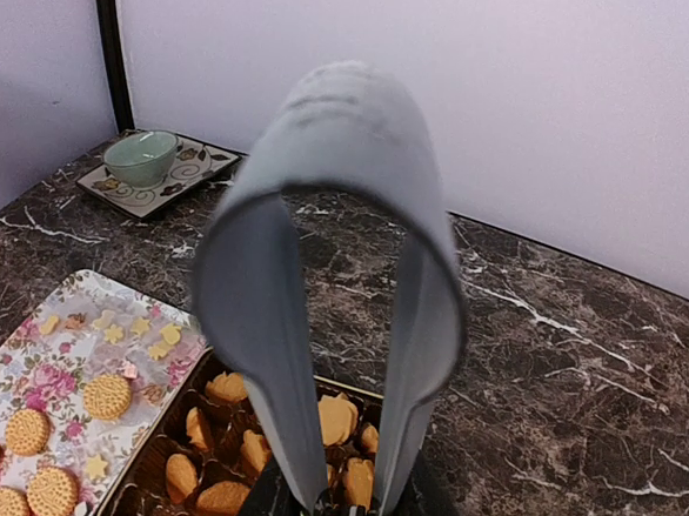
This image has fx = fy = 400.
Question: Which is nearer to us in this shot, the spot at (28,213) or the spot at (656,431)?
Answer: spot at (656,431)

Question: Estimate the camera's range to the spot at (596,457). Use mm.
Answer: 292

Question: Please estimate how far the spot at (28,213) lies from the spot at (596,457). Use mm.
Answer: 823

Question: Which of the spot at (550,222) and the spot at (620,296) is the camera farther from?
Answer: spot at (550,222)

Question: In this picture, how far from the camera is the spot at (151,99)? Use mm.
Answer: 724

